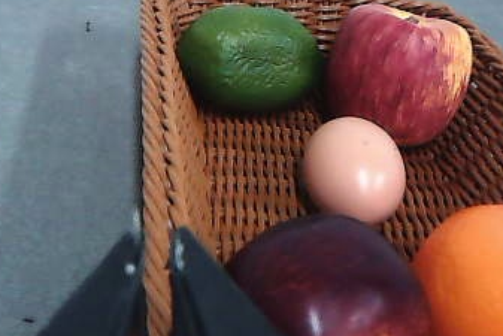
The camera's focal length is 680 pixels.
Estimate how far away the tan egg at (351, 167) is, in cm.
28.2
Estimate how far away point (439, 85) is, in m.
0.336
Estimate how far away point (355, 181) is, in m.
0.285
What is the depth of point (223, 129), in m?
0.364
